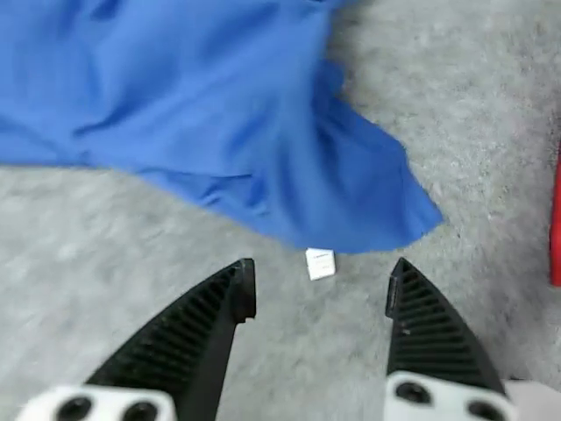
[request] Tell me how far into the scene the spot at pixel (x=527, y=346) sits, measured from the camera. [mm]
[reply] 230 mm
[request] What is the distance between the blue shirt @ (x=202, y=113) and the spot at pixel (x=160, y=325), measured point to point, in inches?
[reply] 6.2 in
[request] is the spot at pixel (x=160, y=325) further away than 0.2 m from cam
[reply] no
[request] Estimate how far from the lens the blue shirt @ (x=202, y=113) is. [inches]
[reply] 9.0 in
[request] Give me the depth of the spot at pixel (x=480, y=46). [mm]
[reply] 239 mm
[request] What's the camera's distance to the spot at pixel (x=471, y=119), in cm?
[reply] 23.7 cm
